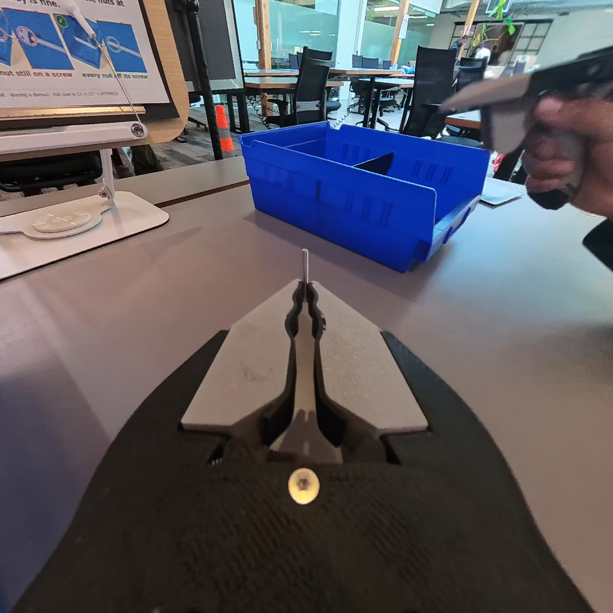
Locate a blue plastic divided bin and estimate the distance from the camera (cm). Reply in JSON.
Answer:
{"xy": [348, 199], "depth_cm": 29.4}

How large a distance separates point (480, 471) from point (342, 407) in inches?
1.26

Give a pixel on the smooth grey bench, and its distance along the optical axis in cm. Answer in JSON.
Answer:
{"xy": [464, 365], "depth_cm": 21.7}

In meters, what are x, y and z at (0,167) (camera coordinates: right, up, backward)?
(-1.504, 0.684, -1.263)

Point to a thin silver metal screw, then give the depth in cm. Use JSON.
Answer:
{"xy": [305, 265], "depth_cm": 17.7}

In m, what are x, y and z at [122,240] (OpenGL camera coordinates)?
(-0.240, 0.086, -0.336)

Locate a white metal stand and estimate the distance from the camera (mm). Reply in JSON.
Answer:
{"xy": [99, 212], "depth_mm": 375}

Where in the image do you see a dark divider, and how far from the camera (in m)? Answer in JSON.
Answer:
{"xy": [376, 164], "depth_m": 0.396}

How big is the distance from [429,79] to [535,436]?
2608 millimetres

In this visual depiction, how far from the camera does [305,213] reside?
354 mm

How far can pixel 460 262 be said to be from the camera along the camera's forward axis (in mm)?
332

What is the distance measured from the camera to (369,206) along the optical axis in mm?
283

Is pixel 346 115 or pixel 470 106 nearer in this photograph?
pixel 470 106

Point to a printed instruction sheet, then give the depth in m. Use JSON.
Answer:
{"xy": [76, 49], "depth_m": 0.231}

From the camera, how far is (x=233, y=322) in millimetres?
242

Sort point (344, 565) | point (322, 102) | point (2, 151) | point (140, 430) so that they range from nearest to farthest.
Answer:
1. point (344, 565)
2. point (140, 430)
3. point (2, 151)
4. point (322, 102)

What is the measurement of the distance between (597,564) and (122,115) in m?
0.492

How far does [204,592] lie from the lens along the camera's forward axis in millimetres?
38

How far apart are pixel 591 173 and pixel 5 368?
1.715 feet

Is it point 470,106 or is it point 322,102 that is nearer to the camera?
point 470,106

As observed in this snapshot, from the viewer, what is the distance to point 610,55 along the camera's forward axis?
0.179 m

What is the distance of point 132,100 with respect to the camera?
0.267m

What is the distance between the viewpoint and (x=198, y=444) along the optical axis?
6.0 cm
